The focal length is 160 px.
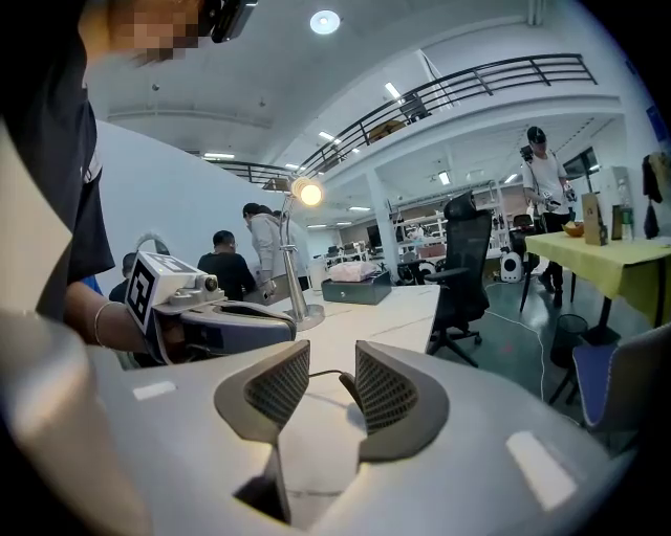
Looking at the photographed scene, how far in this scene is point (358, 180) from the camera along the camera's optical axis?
3277mm

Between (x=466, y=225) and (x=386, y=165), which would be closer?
(x=466, y=225)

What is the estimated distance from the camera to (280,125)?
4.025m

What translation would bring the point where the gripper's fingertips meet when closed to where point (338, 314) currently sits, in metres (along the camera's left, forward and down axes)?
(-0.025, 0.386, 0.112)

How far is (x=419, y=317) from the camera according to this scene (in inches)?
13.66

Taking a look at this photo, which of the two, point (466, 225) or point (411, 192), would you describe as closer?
point (466, 225)

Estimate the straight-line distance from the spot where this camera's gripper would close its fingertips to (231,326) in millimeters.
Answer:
78

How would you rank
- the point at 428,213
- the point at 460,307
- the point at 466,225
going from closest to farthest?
the point at 460,307 < the point at 466,225 < the point at 428,213

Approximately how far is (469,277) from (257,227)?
4.745 ft

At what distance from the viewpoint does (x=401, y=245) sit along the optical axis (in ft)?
9.496

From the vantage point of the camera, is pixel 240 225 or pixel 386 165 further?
pixel 386 165

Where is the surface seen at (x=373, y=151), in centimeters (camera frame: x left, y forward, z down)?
(-77.6, 255.8, -211.3)

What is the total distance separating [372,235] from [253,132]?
5.483m

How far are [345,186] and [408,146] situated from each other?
1695 mm

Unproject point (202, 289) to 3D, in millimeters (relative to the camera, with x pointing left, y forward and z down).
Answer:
(149, 151, 30)

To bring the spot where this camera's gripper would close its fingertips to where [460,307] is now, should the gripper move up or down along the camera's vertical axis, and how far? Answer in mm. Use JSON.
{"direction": "down", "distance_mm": 196}

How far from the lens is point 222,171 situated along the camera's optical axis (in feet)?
5.724

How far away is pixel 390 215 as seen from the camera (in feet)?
9.325

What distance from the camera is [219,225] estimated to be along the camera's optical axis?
1677 mm

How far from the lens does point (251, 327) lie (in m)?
0.119

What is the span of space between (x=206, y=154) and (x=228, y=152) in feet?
2.855

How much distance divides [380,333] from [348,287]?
9.21 inches

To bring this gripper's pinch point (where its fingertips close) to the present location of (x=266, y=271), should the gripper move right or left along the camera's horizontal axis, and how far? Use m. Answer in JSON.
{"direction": "left", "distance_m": 0.470}

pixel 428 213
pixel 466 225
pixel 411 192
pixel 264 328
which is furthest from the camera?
pixel 428 213

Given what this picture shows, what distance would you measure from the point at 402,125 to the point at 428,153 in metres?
0.810

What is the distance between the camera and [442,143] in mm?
1974

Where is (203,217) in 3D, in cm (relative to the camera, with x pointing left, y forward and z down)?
(152.2, 153.1, -54.8)
